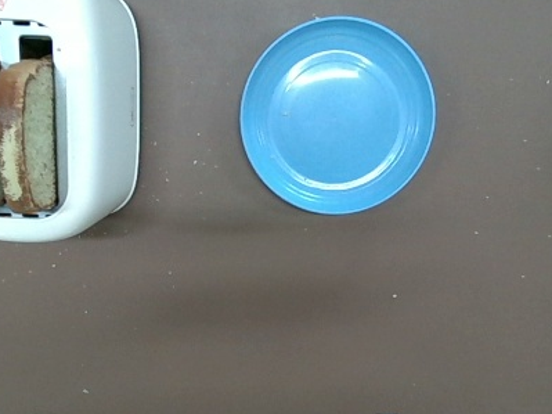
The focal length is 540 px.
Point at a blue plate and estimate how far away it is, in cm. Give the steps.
Position in the image: (338, 100)
Edge pixels: (338, 17), (338, 213)
Apparent span = 213 − 17 = 196 px
Real span ≈ 19.6 cm
Distance from the camera = focal length × real span / apparent span = 540 × 19.6 / 196 = 54.0 cm
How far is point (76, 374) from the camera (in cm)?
62.9
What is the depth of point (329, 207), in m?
0.566
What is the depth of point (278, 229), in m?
0.592
